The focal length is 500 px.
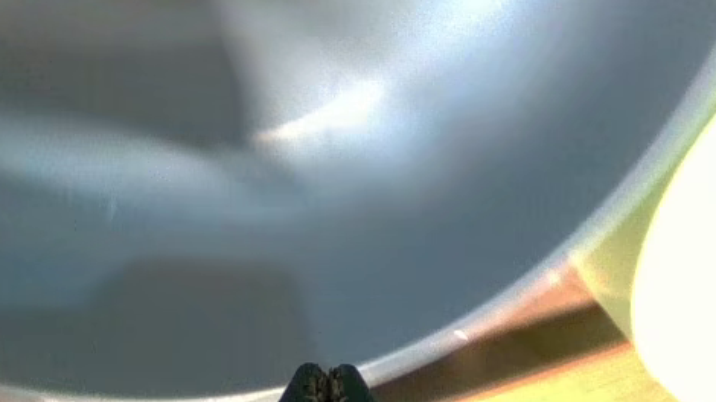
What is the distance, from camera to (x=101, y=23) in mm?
109

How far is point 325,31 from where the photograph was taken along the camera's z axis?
0.127m

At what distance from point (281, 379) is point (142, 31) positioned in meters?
0.087

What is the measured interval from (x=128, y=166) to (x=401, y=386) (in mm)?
117

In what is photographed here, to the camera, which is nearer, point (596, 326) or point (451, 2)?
point (451, 2)

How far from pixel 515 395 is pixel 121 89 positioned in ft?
0.603

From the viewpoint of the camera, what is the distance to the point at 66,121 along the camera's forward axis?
11.4cm

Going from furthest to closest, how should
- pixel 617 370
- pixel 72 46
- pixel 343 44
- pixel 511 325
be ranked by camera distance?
1. pixel 617 370
2. pixel 511 325
3. pixel 343 44
4. pixel 72 46

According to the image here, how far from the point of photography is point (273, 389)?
0.106m

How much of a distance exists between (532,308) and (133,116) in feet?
0.490

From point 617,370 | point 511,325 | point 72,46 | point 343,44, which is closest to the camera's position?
point 72,46

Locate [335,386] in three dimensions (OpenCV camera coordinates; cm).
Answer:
(-0.4, 3.0, 8.0)

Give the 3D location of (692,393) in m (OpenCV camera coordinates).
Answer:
(0.095, 0.055, 0.146)

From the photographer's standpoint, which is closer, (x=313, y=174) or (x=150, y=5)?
(x=150, y=5)

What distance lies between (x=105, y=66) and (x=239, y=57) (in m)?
0.032

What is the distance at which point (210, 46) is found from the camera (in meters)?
0.121

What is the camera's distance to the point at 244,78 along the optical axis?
0.126m

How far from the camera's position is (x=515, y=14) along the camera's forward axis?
13.1 cm

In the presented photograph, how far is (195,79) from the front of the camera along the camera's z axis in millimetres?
123

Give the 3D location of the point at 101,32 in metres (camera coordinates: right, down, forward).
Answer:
(-0.059, -0.039, 0.110)

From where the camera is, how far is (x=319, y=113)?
13.6 centimetres

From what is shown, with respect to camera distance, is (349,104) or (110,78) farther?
(349,104)

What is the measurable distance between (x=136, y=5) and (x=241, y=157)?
44 millimetres
